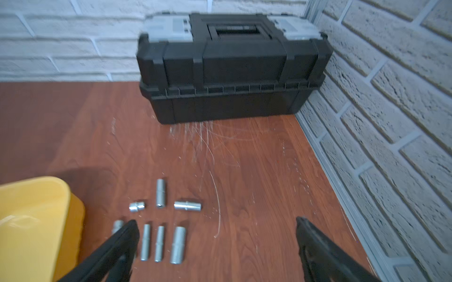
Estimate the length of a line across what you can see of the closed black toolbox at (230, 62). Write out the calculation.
True span ≈ 40.0 cm
Opposite edges: (139, 70), (331, 55)
Span in pixels = √((331 - 139)² + (70 - 55)²) = 193 px
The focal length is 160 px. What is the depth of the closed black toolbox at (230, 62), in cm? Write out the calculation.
Distance = focal length × true span / span in pixels = 160 × 40.0 / 193 = 33.2 cm
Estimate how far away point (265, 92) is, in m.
0.363
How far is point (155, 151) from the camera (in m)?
0.369
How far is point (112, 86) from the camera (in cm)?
51.1
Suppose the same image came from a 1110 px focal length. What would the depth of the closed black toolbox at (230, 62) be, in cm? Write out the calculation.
Distance = focal length × true span / span in pixels = 1110 × 40.0 / 193 = 230.1 cm
